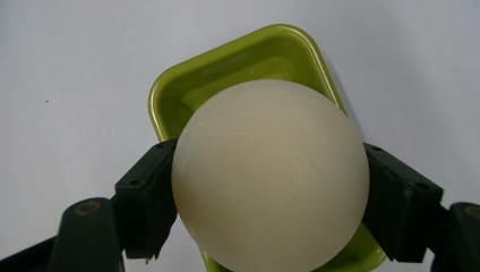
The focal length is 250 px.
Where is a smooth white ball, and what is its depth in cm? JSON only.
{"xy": [271, 178], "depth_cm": 7.0}
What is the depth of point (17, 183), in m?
0.173
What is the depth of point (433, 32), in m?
0.149
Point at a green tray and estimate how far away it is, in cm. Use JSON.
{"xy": [275, 53], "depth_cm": 13.7}
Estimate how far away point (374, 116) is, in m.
0.151
